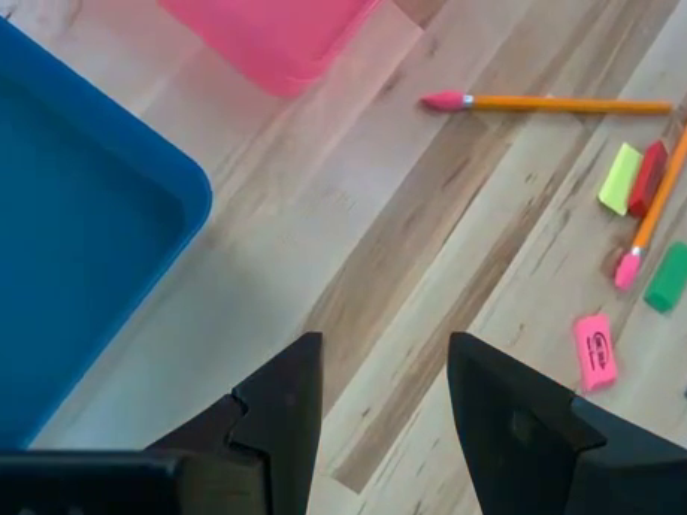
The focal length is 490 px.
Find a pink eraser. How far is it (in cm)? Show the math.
Position in the image: (593, 335)
Opposite edges: (589, 317), (601, 387)
Size in pixels = sqrt((601 - 589)^2 + (387 - 317)^2) = 71 px
Real size ≈ 4.8 cm
Distance from the camera = focal length * real size / size in pixels = 490 * 4.8 / 71 = 33.1 cm
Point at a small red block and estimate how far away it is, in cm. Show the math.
Position in the image: (656, 154)
Opposite edges: (635, 215), (662, 142)
Size in pixels = sqrt((662 - 635)^2 + (215 - 142)^2) = 78 px
Real size ≈ 5.4 cm
Distance from the camera = focal length * real size / size in pixels = 490 * 5.4 / 78 = 33.9 cm
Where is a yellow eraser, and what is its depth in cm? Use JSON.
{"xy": [617, 187], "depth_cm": 32.8}
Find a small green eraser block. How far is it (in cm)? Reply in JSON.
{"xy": [672, 275], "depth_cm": 33.9}
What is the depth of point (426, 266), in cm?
29.5
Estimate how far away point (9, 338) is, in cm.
23.6
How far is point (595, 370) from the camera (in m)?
0.321
